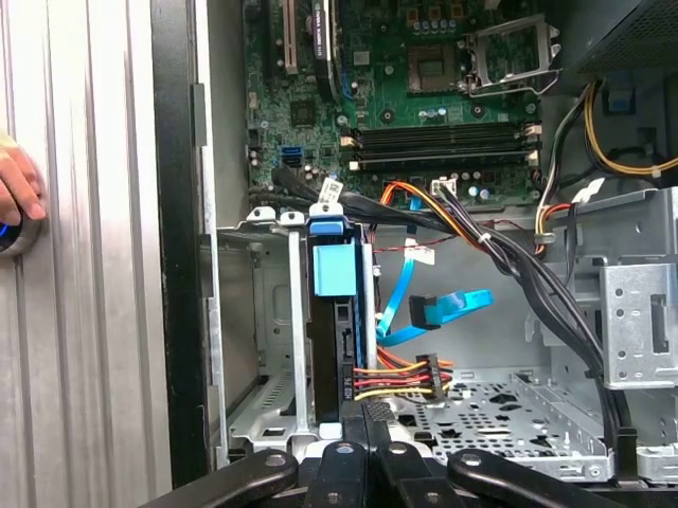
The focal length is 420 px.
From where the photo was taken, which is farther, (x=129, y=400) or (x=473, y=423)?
(x=129, y=400)

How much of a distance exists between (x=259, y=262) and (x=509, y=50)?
0.276m

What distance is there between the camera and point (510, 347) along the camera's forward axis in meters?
0.365

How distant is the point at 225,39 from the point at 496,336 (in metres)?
0.329

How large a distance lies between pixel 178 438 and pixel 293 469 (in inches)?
5.03

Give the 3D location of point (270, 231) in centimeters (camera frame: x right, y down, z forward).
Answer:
(-4.0, -1.7, 25.4)

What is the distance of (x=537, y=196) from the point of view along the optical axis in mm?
343

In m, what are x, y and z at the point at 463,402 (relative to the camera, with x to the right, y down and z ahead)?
(0.095, 0.108, 0.313)

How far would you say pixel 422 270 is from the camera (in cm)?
37.1

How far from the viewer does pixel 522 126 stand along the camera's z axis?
0.332 meters

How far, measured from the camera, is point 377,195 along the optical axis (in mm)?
355

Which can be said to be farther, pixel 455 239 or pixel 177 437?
pixel 455 239

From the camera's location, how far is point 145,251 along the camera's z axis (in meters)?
0.388

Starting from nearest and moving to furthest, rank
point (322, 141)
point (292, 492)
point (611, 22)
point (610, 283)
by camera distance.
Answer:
point (292, 492)
point (610, 283)
point (611, 22)
point (322, 141)

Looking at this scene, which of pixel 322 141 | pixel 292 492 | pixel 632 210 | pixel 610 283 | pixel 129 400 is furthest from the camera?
pixel 129 400

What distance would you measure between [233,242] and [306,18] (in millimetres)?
204

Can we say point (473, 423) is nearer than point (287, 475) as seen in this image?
No

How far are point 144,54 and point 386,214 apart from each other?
0.933 ft

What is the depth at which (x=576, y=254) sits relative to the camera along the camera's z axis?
0.964ft

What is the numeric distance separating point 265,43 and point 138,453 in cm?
38.9

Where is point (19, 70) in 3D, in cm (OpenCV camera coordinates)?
(-30.3, -18.0, 39.7)

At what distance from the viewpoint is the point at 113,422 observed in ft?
1.280

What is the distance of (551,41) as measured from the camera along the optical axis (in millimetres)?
320
